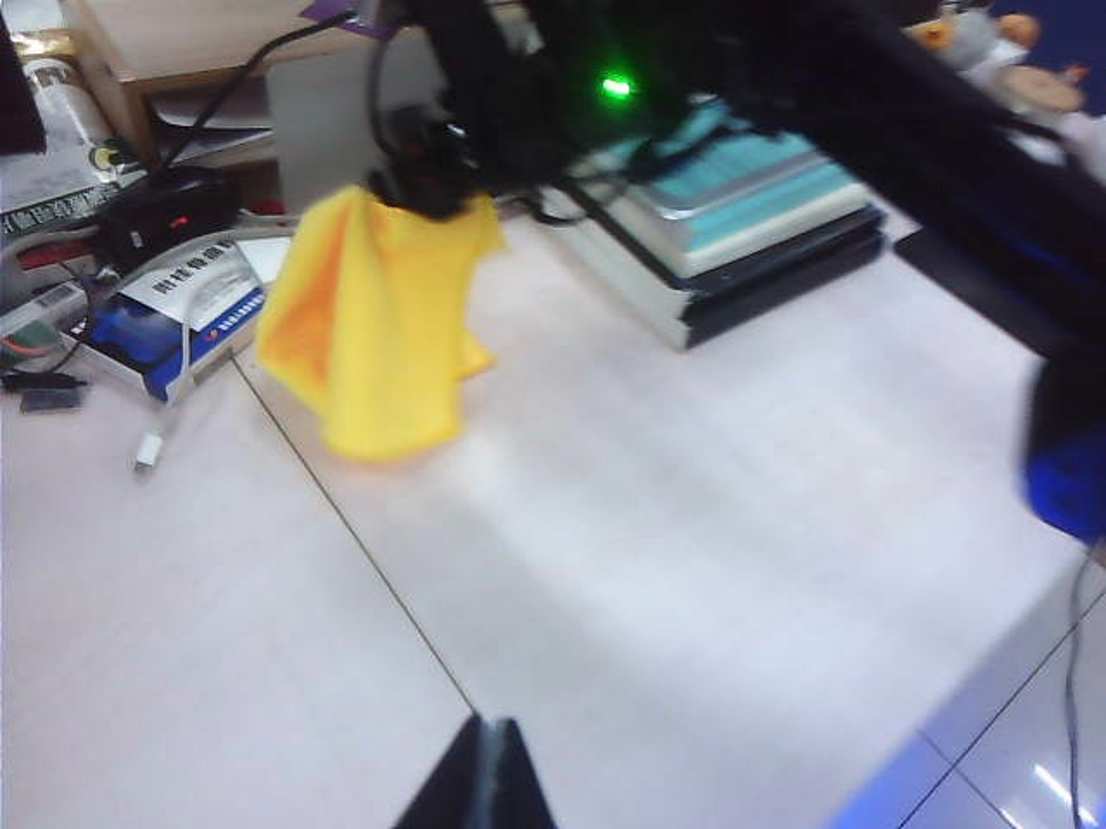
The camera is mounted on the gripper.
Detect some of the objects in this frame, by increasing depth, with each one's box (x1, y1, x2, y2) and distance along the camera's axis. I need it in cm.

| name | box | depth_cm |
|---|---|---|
| white usb cable | [135, 228, 294, 471] | 52.7 |
| black power adapter | [99, 166, 238, 271] | 60.9 |
| black book | [556, 192, 885, 349] | 67.3 |

